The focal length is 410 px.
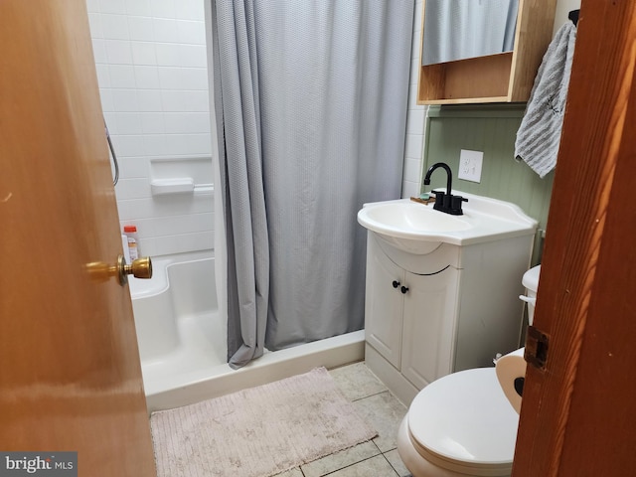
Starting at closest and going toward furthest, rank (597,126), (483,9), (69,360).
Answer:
(597,126)
(69,360)
(483,9)

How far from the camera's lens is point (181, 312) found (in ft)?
8.29

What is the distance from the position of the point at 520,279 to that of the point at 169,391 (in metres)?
1.50

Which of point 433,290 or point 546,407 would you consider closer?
point 546,407

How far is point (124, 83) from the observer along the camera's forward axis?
86.6 inches

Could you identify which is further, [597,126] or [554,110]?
[554,110]

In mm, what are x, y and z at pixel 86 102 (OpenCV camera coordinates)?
(-413, -243, 736)

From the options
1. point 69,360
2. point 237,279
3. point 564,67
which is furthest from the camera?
point 237,279

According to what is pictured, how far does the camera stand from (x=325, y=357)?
2057 mm

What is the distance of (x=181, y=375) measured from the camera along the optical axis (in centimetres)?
183

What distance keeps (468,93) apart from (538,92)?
405mm

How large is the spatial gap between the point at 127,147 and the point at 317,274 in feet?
4.20

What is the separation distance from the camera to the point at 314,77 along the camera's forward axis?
1.78 metres

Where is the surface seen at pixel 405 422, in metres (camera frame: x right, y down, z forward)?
(0.25, 0.53, 1.18)

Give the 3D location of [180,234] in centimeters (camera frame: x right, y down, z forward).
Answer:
(-85, -3, 253)

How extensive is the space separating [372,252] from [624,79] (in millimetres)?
1494

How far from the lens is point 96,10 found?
81.0 inches

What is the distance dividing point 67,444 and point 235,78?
1408 mm

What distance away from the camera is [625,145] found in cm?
39

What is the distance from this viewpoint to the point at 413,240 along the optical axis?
145 centimetres

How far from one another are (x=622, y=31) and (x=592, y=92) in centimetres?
6

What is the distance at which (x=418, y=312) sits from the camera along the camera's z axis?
1646mm

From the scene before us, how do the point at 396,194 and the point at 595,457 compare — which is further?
the point at 396,194
